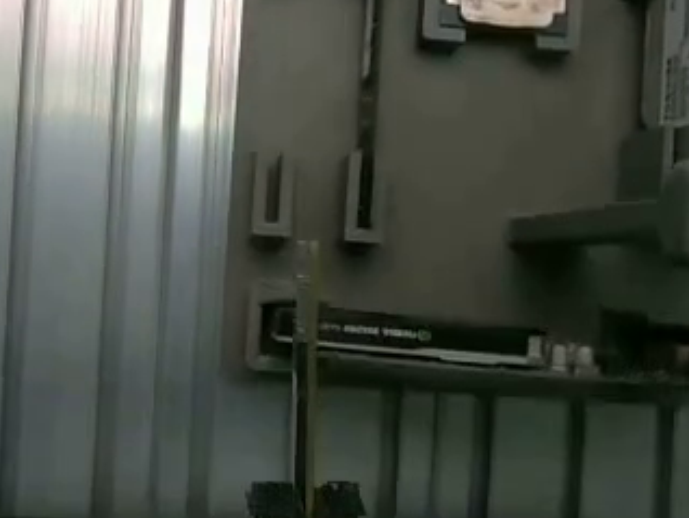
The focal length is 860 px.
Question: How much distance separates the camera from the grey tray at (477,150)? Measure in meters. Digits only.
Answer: 0.358

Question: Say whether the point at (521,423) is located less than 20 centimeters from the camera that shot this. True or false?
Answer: false

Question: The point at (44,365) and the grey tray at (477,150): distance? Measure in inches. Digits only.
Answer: 7.9

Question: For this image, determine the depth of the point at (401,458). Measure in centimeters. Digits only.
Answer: 36.8

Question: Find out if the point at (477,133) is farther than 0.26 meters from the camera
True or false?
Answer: true

